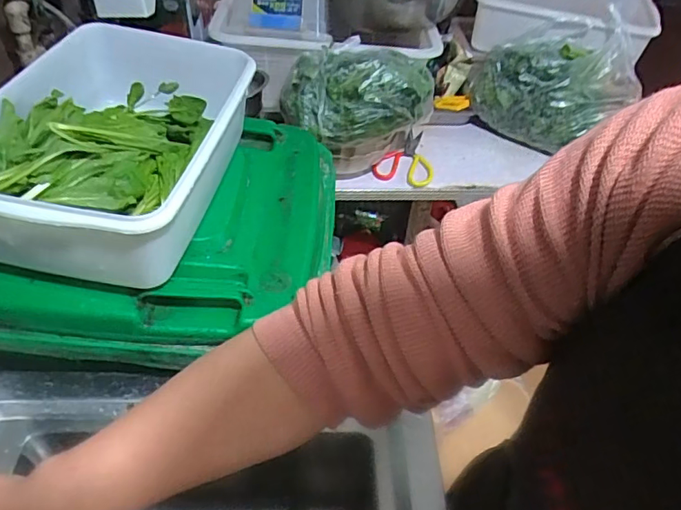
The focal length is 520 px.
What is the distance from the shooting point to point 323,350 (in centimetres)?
31.1

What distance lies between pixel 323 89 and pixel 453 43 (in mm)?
508

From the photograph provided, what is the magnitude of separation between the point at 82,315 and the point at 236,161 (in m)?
0.31

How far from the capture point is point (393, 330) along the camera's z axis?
29.5 cm

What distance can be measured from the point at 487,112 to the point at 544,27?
0.741ft

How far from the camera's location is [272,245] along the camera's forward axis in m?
0.70

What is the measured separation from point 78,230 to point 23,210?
0.05 metres

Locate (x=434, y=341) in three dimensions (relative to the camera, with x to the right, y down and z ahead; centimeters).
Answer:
(5.2, 4.8, 29.1)

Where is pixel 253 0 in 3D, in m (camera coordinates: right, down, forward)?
(-0.170, -0.500, 1.028)

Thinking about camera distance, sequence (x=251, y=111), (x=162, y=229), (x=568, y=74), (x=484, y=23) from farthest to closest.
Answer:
(x=484, y=23)
(x=568, y=74)
(x=251, y=111)
(x=162, y=229)

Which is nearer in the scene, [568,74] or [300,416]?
[300,416]

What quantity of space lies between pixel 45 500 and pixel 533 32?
124.1cm

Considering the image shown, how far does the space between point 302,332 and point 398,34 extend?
1005mm

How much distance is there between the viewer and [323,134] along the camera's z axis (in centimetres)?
95.5

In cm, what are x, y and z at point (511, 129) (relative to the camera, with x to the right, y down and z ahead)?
(37.7, -27.7, 115.9)

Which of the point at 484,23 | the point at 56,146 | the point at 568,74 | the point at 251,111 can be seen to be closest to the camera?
the point at 56,146

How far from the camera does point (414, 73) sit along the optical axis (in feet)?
3.18

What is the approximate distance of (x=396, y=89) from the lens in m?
0.95

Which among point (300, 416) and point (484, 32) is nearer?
point (300, 416)

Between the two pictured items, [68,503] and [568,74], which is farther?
[568,74]

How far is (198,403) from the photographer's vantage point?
0.32 m

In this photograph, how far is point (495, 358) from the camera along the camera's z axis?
0.955ft

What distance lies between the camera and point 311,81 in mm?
953
